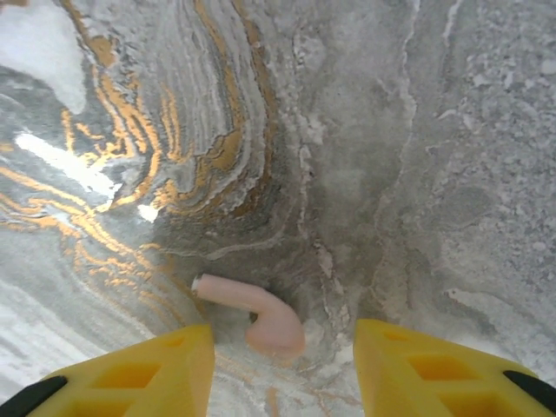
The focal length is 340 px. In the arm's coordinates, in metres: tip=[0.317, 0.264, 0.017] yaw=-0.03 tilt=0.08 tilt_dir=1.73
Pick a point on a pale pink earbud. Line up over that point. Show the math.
Pale pink earbud: at (265, 317)
Going straight down, the gripper lands at: (283, 337)
Offset right in the picture ~ -0.004 m
Offset up in the picture ~ 0.007 m
Picture right, in the arm's axes = (cos(yaw), sin(yaw)) = (cos(-0.03), sin(-0.03)) = (1.000, -0.030)
Picture up, in the arm's axes = (-sin(yaw), cos(yaw)) = (0.030, 1.000)
Move = offset right * picture right + offset up * picture up = -0.004 * (1.000, -0.030) + 0.007 * (0.030, 1.000) = (-0.004, 0.007) m
Goal = tip + move = (0.317, 0.264) + (-0.004, 0.007) = (0.313, 0.271) m
Distance to move = sqrt((-0.004)**2 + 0.007**2) = 0.008 m
Lined up before moving (within 0.02 m)? 0.008 < 0.02, so yes
